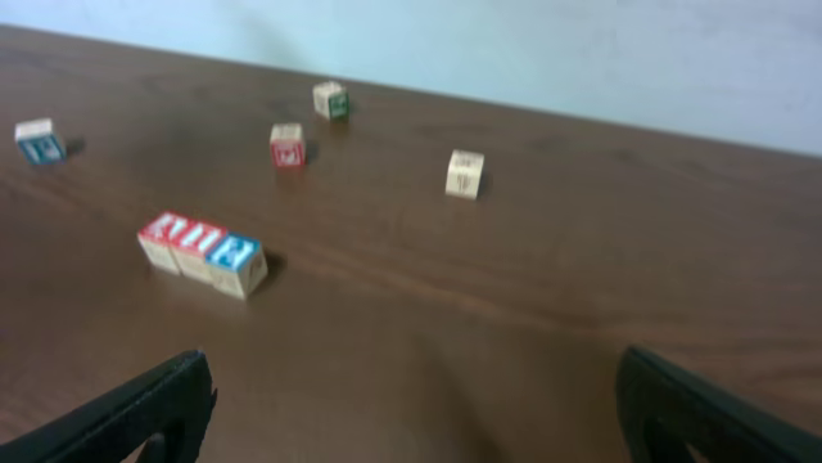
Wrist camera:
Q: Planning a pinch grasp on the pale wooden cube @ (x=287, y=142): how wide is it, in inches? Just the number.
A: 1.3
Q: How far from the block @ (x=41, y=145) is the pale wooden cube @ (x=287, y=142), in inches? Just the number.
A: 9.3
